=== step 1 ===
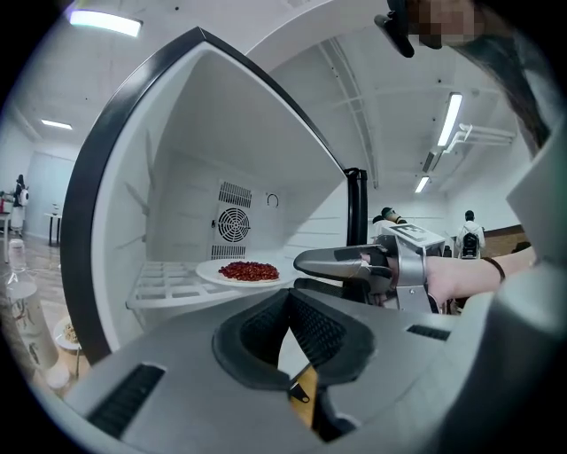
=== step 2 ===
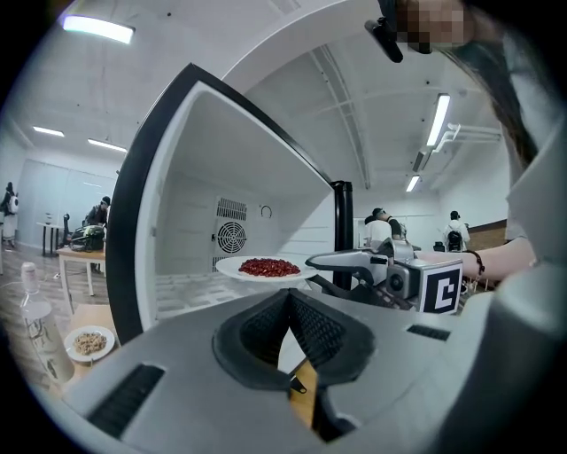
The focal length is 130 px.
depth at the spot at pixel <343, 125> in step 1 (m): 1.958
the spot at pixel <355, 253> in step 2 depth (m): 0.160
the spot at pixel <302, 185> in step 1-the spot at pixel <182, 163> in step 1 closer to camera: spot at pixel <182, 163> in step 1
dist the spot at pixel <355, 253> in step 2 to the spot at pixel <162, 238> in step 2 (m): 0.335
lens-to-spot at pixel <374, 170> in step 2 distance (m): 3.159
